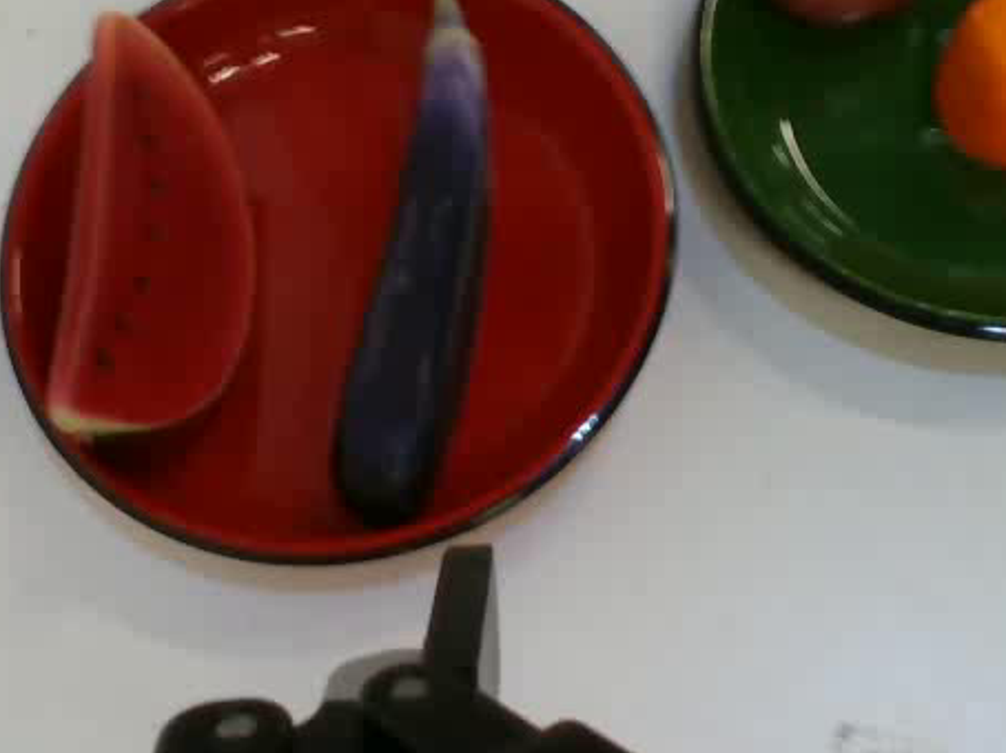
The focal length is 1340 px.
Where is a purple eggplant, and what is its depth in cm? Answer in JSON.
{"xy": [404, 382], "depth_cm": 45.2}
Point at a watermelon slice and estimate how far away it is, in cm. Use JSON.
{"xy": [158, 291], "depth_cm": 45.3}
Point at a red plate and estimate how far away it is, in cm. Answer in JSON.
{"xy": [302, 38], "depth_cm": 53.8}
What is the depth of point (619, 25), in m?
0.536
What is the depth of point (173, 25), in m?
0.518
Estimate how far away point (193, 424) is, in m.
0.482
